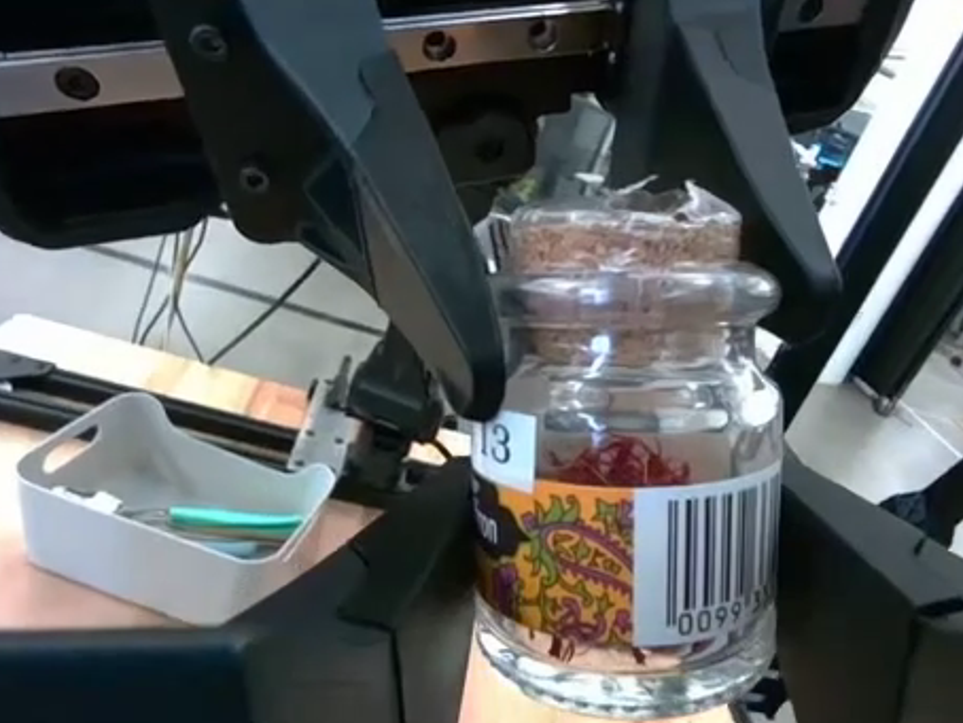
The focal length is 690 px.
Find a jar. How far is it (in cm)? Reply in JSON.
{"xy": [628, 448], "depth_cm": 7.3}
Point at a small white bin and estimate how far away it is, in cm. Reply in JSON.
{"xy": [143, 463], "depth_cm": 59.9}
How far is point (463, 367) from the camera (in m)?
0.074
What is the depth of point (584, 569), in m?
0.074
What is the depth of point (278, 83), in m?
0.085
